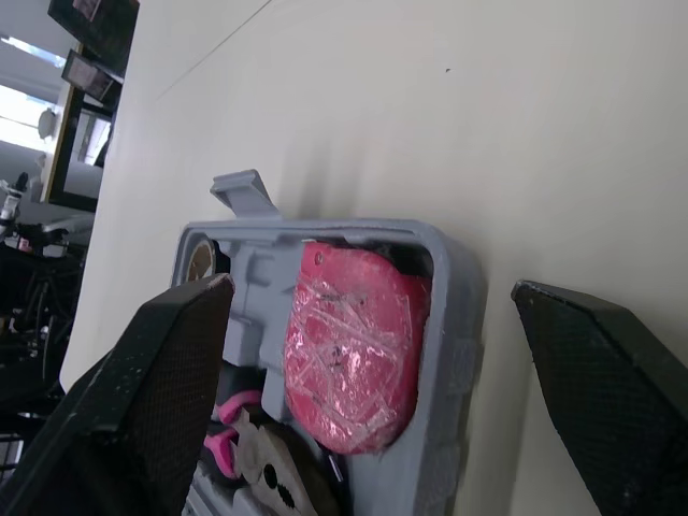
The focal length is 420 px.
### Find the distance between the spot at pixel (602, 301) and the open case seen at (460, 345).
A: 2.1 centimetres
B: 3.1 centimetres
B

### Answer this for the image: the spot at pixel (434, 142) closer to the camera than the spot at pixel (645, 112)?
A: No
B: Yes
A

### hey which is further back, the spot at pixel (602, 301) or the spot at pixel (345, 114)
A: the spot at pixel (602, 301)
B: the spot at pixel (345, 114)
B

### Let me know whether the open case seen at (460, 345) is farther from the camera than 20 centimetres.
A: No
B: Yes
A

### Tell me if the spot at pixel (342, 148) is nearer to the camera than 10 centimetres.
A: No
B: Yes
A

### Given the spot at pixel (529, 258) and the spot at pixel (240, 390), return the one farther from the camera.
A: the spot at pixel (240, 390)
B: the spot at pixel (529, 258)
A

